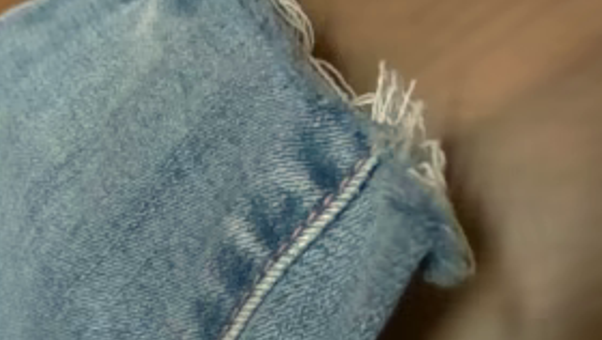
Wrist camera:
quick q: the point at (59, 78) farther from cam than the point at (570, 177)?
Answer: Yes.
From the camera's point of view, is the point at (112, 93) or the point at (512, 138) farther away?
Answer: The more distant is the point at (112, 93).
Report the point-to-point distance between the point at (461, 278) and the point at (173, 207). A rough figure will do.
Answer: About 6 centimetres apart.
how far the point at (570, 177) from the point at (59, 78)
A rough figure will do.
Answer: Best guess: 11 centimetres.
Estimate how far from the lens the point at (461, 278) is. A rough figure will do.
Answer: Looks like 12 centimetres.
